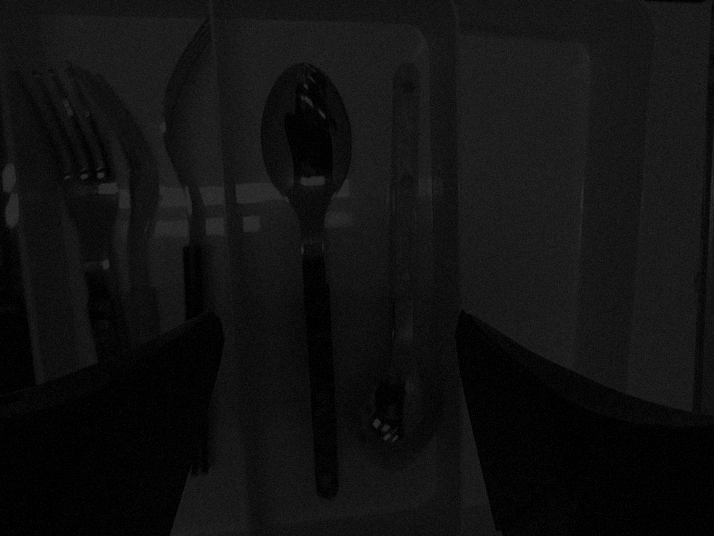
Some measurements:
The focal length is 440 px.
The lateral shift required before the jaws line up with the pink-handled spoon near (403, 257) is 3 cm right.
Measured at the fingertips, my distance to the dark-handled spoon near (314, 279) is 7 cm.
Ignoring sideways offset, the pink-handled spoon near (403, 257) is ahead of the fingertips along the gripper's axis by 7 cm.
